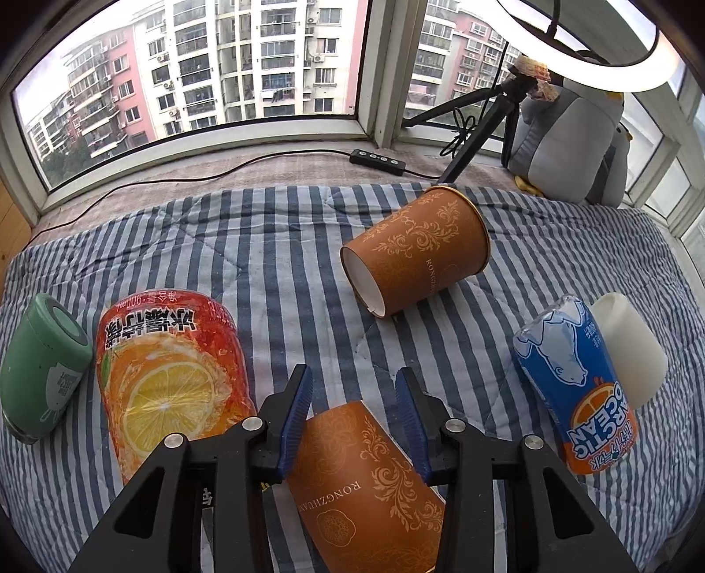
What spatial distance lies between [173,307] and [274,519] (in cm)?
13.3

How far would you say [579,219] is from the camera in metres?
0.300

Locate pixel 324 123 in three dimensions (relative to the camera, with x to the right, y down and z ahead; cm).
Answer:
(-4.2, -25.9, 33.6)

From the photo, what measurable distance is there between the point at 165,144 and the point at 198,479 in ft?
1.495

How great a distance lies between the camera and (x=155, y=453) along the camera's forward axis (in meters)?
0.054

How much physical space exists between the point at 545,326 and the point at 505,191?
22.4 centimetres

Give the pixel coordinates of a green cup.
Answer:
(42, 366)

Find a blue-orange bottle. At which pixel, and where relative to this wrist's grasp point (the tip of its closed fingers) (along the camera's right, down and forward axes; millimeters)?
(577, 388), offset (144, 22, -8)

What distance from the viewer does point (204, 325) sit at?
0.110 meters

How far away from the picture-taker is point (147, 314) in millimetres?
91

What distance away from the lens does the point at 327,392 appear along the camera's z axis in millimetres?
163

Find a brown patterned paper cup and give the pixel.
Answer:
[370,481]

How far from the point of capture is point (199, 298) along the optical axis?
11.7 cm

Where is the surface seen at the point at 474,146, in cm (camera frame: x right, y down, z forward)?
(14.0, -17.8, 25.6)

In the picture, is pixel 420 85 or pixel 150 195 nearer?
pixel 150 195

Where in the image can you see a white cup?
(630,348)

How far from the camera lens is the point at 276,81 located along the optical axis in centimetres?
28.6

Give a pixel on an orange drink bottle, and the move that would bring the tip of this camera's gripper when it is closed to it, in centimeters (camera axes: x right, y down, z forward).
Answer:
[172, 379], offset (-7.0, -0.4, -4.5)

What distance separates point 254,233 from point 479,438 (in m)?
0.222

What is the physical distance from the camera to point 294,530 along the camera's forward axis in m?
0.115

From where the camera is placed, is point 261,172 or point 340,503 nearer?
point 340,503

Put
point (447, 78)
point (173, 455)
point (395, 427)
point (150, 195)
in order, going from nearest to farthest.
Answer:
point (173, 455) < point (395, 427) < point (150, 195) < point (447, 78)
